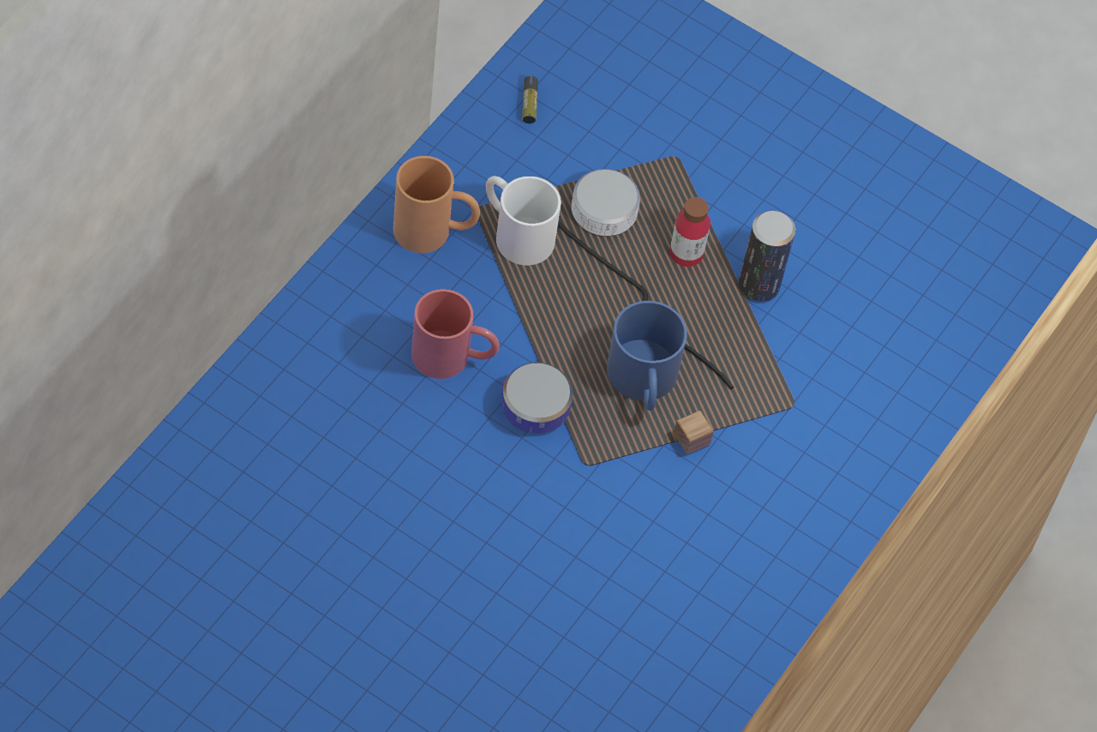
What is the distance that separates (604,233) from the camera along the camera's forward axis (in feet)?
12.280

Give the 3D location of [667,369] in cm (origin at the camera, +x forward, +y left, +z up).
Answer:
(357.7, -14.3, -0.4)

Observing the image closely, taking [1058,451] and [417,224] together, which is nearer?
[417,224]

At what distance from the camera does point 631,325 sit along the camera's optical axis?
3.634 meters

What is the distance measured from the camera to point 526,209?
3.740 metres

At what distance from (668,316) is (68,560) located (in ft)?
2.554

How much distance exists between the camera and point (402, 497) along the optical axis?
3.533 m

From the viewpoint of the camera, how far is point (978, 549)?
3.701 m

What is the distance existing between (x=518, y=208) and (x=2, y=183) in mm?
667

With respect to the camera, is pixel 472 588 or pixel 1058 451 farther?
pixel 1058 451

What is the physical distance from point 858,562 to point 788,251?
1.296 ft

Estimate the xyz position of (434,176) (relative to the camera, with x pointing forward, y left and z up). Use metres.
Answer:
(3.689, 0.141, 0.236)

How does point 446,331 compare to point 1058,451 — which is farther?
point 1058,451

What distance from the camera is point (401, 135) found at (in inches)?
178.78

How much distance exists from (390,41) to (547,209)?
66.1 centimetres

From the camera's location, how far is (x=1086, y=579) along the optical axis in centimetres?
446.1

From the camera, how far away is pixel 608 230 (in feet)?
12.259
